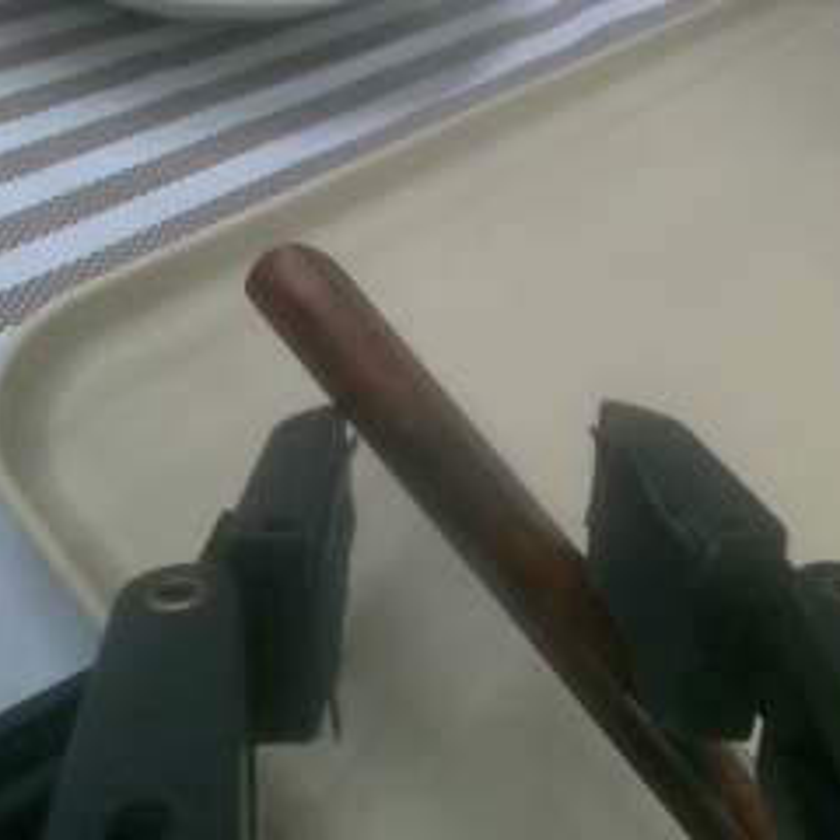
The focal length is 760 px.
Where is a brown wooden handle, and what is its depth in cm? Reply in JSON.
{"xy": [498, 530], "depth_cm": 9.1}
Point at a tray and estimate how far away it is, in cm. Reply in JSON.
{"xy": [778, 232], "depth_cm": 21.9}
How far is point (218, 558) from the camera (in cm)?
7.6
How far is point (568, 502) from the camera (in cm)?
15.3
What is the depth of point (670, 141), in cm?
23.9
